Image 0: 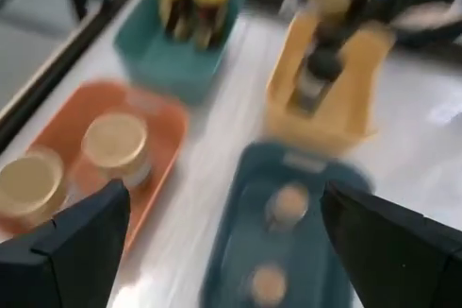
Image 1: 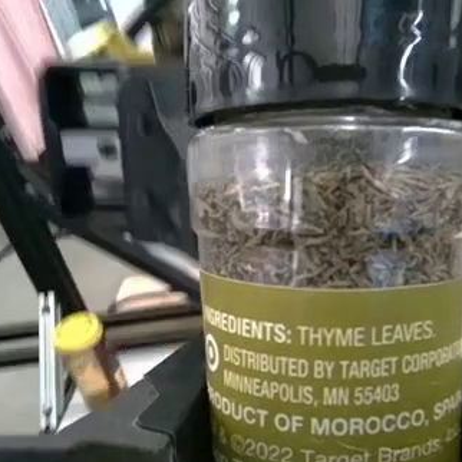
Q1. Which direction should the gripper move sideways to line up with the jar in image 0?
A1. left

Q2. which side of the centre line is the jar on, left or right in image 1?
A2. right

